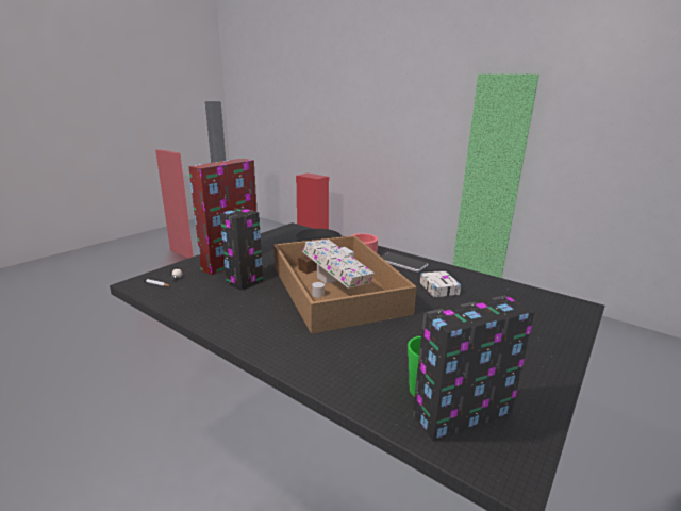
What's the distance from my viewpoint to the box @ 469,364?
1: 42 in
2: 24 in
2

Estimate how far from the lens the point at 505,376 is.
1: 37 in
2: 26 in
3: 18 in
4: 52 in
2

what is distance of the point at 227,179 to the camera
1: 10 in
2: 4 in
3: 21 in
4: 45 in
4

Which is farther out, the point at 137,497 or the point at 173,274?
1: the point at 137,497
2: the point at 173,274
1

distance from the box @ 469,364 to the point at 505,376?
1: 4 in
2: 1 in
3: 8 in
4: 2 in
1

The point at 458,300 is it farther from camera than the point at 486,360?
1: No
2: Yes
2

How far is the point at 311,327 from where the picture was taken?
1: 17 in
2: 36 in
2

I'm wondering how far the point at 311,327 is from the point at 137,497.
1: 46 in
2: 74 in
1

